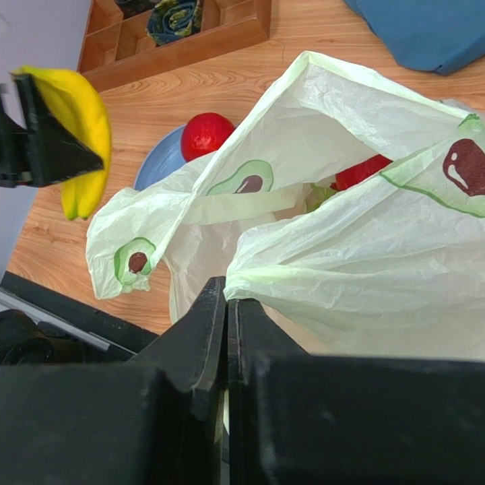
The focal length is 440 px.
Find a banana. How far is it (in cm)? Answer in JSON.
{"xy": [72, 98], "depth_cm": 44.7}
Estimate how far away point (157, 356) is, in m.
0.08
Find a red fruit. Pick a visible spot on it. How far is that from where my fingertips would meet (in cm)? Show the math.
Where the fingertips would meet: at (224, 291), depth ≈ 14.9 cm
Red fruit: at (209, 128), depth ≈ 53.7 cm
Ahead = object depth − fingertip depth = 53.7 − 14.9 = 38.8 cm
Right of the fingertips ≈ -2.0 cm
Down from the fingertips ≈ -15.6 cm
Straight-line distance = √(ahead² + right² + down²) = √(38.8² + (-2.0)² + (-15.6)²) = 41.9 cm
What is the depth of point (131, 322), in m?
0.60
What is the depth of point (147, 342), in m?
0.58
